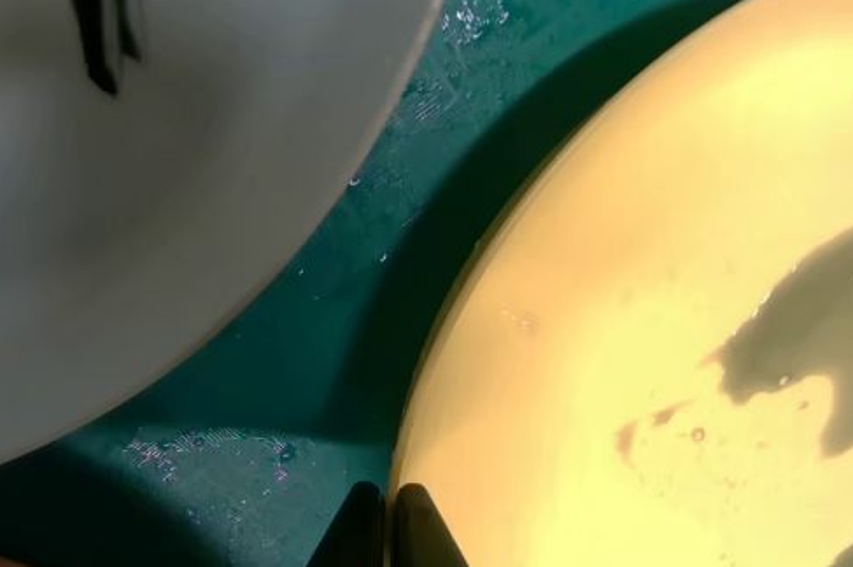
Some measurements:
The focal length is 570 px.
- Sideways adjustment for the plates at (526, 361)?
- Right 2.7 centimeters.
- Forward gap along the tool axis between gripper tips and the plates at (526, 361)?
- Approximately 2.1 centimeters.
